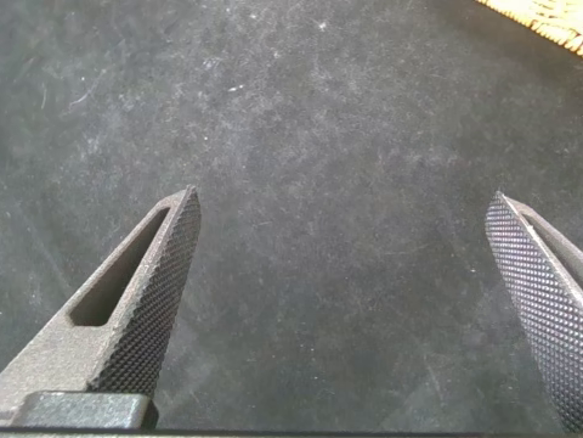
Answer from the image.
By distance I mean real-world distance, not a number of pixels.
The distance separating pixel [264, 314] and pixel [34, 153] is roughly 8.6 inches.
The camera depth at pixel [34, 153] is 12.0 inches.
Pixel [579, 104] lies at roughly 8.4 inches from the camera.
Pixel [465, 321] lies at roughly 7.8 inches from the camera.
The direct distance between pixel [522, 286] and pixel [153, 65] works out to 11.4 inches.
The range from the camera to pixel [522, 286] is 4.0 inches.
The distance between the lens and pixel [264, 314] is 8.9 inches.
